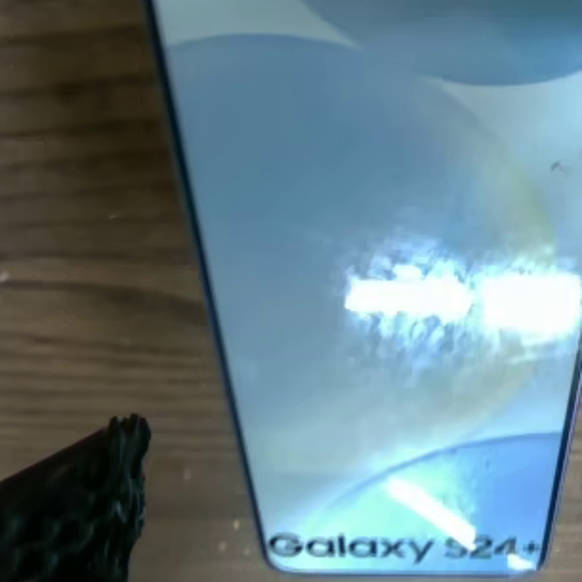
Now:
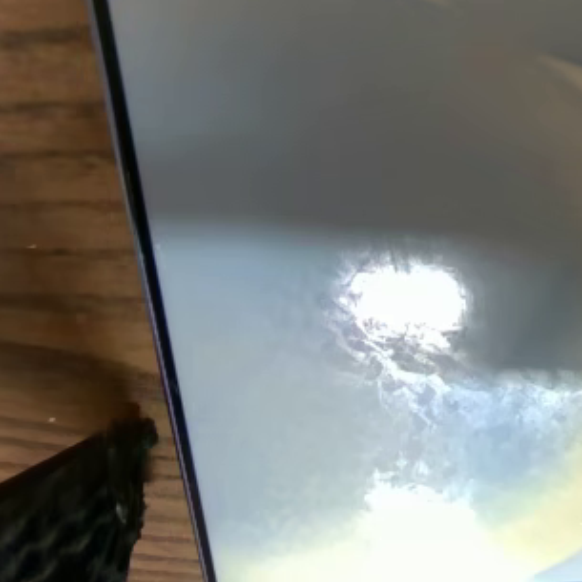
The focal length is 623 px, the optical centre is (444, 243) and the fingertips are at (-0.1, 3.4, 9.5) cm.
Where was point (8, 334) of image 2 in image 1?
[100, 279]
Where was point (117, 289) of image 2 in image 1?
[176, 243]
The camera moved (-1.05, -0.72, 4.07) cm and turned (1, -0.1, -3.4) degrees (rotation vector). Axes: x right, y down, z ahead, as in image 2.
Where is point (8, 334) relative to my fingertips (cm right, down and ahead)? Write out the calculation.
Match in image 1: (100, 279)
Lens distortion: small
Corrected for the turn = (100, 279) rotated by (-1, 0.1, 3.4) degrees = (99, 269)
Disparity in x = 99 - 8 = 91 px
Pixels from centre = 99 - 444 = -345 px
Depth = (focal length * move right - pixels from centre * move ahead) / disparity = (623 * (-1.05) - (-345) * 4.07) / 91 = (-654.15 - (-1404.15)) / 91 = 750 / 91 = 8.2 cm
Right of the camera = (x - centre x) * depth / focal length = (8 - 444) * 8.2 / 623 = -5.7 cm
Down from the camera = (y - centre y) * depth / focal length = (334 - 243) * 8.2 / 623 = 1.2 cm
Offset = (right, down, depth) - fingertips = (-5.7, 1.2, 8.2) - (-0.1, 3.4, 9.5) = (-5.6, -2.2, -1.3) cm
Would the fingertips close on that exact spot? no
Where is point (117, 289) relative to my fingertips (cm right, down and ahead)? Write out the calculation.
Match in image 1: (176, 243)
Lens distortion: small
Corrected for the turn = (176, 243) rotated by (-1, 0.1, 3.4) degrees = (177, 238)
Disparity in x = 177 - 117 = 60 px
Pixels from centre = 177 - 444 = -267 px
Depth = (focal length * move right - pixels from centre * move ahead) / disparity = (623 * (-1.05) - (-267) * 4.07) / 60 = (-654.15 - (-1086.69)) / 60 = 432.54 / 60 = 7.2 cm
Right of the camera = (x - centre x) * depth / focal length = (117 - 444) * 7.2 / 623 = -3.8 cm
Down from the camera = (y - centre y) * depth / focal length = (289 - 243) * 7.2 / 623 = 0.5 cm
Offset = (right, down, depth) - fingertips = (-3.8, 0.5, 7.2) - (-0.1, 3.4, 9.5) = (-3.7, -2.9, -2.3) cm
Would the fingertips close on that exact spot? no
